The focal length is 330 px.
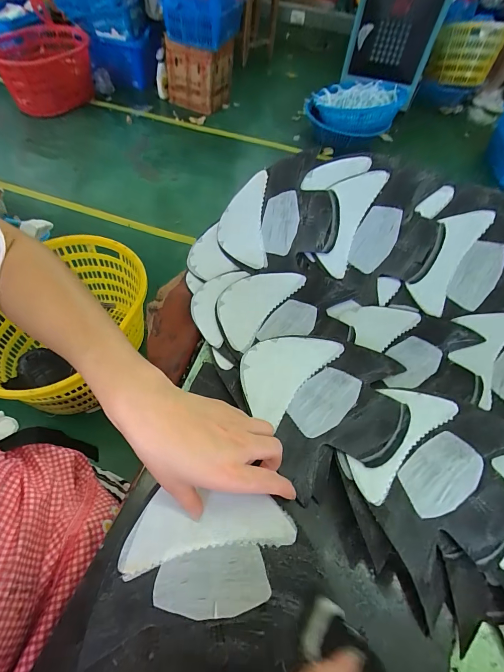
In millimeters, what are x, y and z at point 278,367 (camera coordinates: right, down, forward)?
(29, 37, 376)

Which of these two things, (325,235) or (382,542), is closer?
(382,542)

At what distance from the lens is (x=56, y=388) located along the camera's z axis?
2.768 ft

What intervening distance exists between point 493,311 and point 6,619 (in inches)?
24.73

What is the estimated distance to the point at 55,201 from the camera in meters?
1.833

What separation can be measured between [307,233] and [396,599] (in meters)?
0.430

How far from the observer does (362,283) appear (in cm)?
47.4

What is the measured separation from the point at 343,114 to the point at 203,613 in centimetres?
260.6

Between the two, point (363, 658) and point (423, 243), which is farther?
point (423, 243)

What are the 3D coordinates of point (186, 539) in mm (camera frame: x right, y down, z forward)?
(-58, 180, 274)

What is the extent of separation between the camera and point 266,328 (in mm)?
419

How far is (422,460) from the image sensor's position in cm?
31.5

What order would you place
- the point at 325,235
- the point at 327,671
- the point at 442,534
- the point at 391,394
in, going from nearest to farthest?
the point at 327,671
the point at 442,534
the point at 391,394
the point at 325,235

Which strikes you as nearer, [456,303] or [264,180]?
[456,303]

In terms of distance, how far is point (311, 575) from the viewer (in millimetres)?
271

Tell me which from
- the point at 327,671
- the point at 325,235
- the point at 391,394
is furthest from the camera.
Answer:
the point at 325,235

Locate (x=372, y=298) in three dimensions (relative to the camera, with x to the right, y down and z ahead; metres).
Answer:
(0.163, -0.049, 0.467)

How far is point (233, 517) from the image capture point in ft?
0.944

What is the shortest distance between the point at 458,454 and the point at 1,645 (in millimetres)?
445

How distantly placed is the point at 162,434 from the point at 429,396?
292mm

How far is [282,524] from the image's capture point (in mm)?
289

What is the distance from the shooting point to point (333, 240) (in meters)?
0.486

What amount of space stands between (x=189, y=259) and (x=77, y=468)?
13.46 inches
